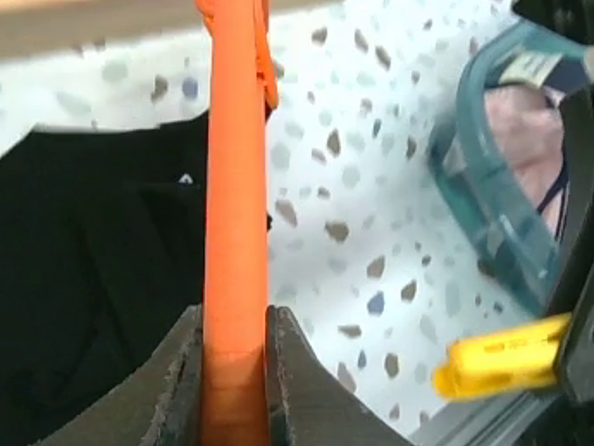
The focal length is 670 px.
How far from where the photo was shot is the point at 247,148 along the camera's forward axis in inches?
5.39

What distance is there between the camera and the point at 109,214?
15.15 inches

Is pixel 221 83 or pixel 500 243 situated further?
pixel 500 243

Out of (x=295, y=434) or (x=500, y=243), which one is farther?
(x=500, y=243)

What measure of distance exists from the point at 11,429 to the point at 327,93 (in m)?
0.315

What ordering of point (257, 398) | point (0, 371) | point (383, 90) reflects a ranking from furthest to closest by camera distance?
1. point (383, 90)
2. point (0, 371)
3. point (257, 398)

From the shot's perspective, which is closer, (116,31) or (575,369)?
(575,369)

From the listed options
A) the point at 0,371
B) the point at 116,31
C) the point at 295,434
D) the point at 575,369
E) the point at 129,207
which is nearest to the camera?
the point at 295,434

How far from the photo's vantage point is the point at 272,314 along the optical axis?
5.41 inches

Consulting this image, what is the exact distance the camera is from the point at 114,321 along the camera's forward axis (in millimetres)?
367

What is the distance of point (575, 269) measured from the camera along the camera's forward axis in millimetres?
234

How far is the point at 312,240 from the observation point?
1.498 feet

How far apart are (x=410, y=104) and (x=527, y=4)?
27.9 centimetres

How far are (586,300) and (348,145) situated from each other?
0.994 feet

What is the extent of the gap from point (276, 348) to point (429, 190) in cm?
43.0

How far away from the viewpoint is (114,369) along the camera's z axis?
0.359 meters

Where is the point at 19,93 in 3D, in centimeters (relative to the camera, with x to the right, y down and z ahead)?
(-16.2, -7.5, 38.5)

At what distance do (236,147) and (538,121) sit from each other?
0.427 meters

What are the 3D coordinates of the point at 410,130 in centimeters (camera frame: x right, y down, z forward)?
(9.1, -7.5, 54.0)

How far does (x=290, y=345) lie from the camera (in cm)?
11.9

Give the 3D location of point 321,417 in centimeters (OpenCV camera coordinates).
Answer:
(0.3, 2.5, 8.7)

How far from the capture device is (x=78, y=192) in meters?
0.379
